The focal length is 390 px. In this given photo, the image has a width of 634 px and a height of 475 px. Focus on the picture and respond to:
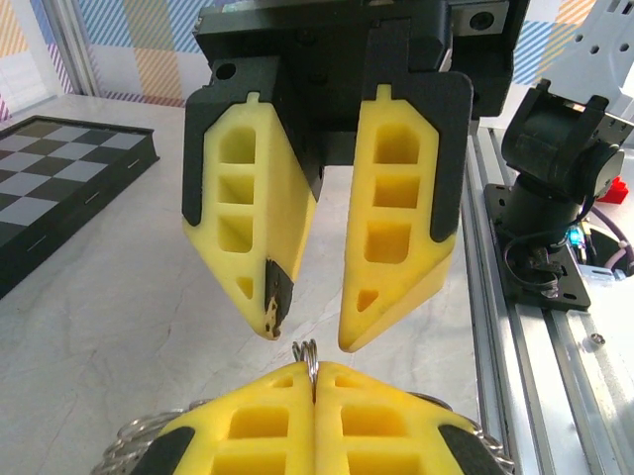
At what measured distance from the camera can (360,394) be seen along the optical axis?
0.074 meters

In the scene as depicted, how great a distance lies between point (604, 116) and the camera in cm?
28.7

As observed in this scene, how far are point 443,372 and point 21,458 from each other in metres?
0.277

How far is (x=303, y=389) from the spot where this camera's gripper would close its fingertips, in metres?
0.017

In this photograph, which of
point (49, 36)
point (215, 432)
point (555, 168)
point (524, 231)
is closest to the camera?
point (215, 432)

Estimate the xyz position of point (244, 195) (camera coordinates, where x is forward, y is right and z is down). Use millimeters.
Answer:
(109, -19, -12)

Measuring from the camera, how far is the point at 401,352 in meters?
0.297

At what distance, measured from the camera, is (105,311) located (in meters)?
0.320

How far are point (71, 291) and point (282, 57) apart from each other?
0.316 metres

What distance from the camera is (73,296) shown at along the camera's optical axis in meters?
0.331

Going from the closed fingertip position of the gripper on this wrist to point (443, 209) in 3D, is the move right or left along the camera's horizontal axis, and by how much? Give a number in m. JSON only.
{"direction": "right", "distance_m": 0.029}

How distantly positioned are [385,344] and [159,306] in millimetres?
188

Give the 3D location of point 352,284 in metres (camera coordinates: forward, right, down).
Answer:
(0.094, 0.010, 0.011)

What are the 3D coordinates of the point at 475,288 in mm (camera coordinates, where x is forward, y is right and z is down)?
(358, 152, 46)

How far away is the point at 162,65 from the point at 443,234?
78.8cm

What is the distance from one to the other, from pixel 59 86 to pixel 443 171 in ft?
2.862

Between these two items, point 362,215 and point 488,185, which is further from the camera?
point 488,185

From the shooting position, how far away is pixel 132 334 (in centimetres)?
30.2

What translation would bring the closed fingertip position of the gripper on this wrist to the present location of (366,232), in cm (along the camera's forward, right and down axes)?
(0.1, 1.2, -3.7)

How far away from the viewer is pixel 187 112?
0.354 ft

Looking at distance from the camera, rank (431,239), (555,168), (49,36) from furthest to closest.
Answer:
(49,36) → (555,168) → (431,239)

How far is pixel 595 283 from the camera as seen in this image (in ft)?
1.198

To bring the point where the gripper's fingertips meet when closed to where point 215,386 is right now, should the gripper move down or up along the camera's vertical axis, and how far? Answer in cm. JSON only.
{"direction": "down", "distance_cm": 6.8}

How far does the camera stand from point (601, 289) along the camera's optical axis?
14.09 inches

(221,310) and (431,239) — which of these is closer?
(431,239)

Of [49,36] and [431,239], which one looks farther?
[49,36]

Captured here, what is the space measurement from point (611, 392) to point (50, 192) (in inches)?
20.12
